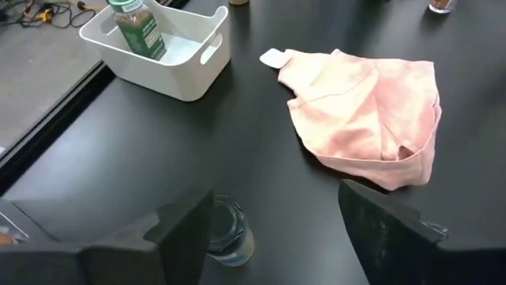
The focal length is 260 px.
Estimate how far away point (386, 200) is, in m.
0.08
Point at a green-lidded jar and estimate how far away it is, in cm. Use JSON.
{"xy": [134, 18], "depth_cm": 37.0}
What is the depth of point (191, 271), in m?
0.08
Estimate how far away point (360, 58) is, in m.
0.40
